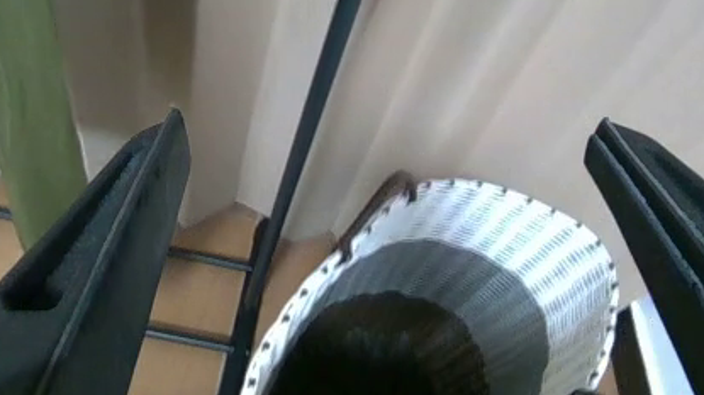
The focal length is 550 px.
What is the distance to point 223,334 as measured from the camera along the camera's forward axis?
3.132 ft

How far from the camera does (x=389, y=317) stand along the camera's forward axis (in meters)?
0.941

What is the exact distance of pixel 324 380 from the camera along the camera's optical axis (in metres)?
0.901

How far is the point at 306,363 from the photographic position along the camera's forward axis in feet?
2.977

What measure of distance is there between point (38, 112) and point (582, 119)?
67.6cm

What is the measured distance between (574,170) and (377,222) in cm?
39.8

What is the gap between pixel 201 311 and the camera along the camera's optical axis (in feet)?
3.180

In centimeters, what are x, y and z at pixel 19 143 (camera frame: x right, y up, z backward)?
(-30.0, 4.9, -49.0)

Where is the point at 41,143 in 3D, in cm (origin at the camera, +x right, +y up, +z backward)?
(-29.0, 5.1, -50.8)

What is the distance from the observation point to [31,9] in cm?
40.7

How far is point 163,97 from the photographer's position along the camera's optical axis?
86.1 cm

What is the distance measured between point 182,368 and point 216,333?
0.077 meters

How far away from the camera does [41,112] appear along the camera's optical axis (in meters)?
0.481

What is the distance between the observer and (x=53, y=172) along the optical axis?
55.0 centimetres

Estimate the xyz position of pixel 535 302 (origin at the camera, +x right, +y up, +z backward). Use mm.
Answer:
(269, -153, -814)
